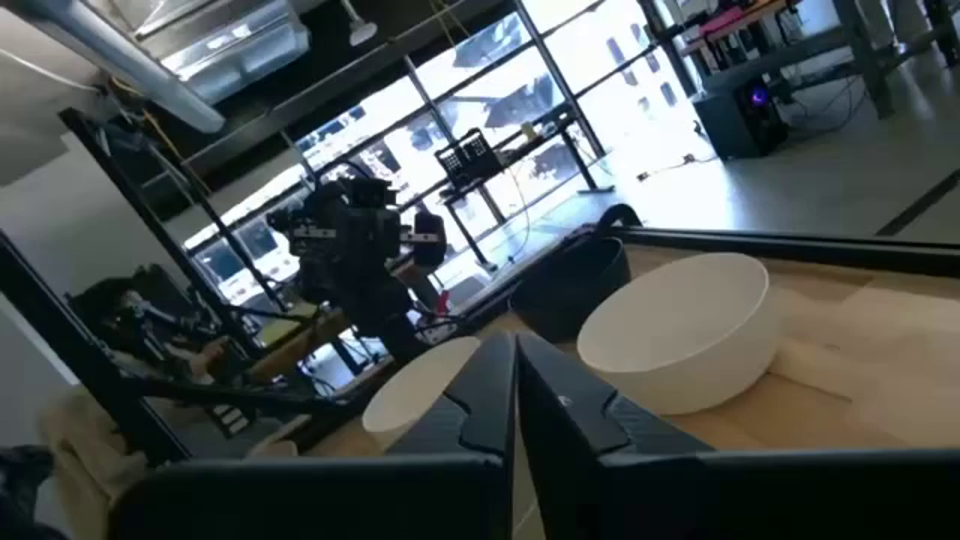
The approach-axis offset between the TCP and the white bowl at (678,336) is 30.7cm.
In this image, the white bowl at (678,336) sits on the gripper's right.
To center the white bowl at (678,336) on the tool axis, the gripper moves 17.5cm right and 16.3cm down.
